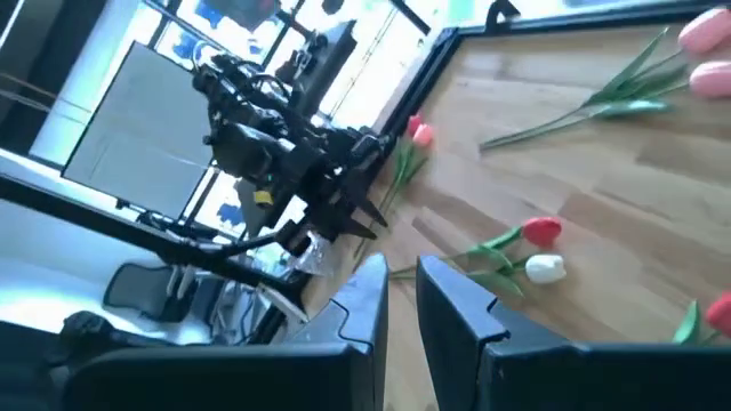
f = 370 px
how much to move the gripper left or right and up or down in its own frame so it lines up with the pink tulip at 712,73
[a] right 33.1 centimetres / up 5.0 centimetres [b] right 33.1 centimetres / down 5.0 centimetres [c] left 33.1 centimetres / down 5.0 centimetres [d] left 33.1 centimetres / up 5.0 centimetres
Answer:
a
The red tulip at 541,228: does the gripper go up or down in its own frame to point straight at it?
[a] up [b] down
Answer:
b
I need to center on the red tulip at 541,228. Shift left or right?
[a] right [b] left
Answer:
a
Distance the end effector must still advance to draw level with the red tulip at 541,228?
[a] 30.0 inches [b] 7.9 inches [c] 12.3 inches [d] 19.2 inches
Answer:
c
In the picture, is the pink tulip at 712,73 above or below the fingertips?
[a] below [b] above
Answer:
b
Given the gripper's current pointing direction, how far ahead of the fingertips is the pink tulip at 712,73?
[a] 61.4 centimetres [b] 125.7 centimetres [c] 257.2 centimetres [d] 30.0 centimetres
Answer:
d
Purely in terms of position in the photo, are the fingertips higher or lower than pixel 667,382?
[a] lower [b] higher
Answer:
b
